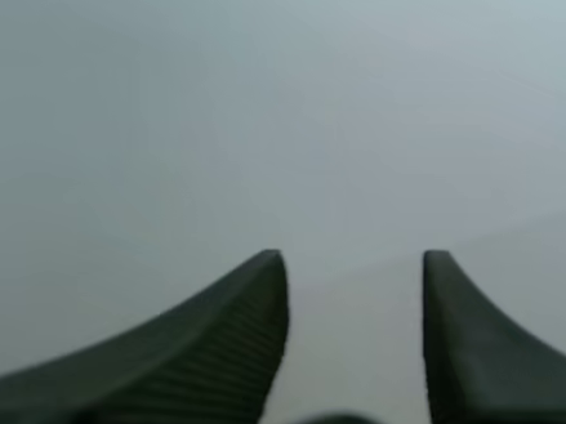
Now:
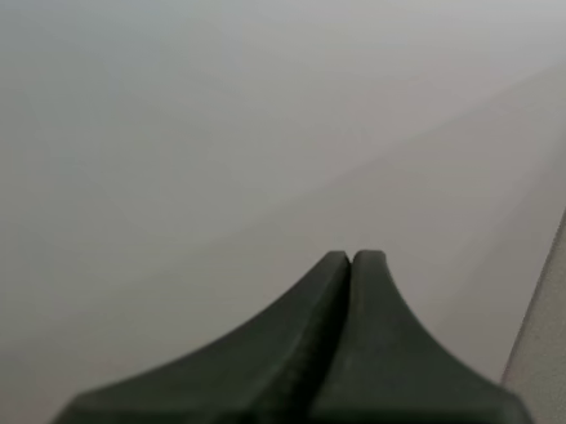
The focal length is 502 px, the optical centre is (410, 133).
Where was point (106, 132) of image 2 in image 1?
[247, 144]
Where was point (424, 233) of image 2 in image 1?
[562, 317]
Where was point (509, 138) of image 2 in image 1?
out of view
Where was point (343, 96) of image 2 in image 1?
[513, 148]
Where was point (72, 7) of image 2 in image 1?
[245, 2]
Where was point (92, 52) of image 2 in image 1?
[253, 55]
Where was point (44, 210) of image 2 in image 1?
[166, 216]
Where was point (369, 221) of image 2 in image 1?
[504, 291]
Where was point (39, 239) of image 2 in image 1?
[154, 244]
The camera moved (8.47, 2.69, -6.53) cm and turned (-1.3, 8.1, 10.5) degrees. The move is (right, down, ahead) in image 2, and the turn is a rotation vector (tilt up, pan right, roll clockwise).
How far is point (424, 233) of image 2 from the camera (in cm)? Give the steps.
In image 1: (562, 317)
Lens distortion: small
Without the rotation = (562, 317) rotated by (1.3, -8.1, -10.5) degrees = (515, 275)
Shift in x = 515 - 424 = 91 px
Pixels from centre = 515 - 410 = 105 px
Depth = (focal length × move right - pixels from centre × move ahead) / shift = (502 × 8.47 - 105 × (-6.53)) / 91 = (4251.94 - (-685.65)) / 91 = 4937.59 / 91 = 54.3 cm
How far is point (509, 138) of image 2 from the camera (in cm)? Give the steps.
In image 1: out of view, so can't triangulate
Estimated depth ≈ 52.2 cm
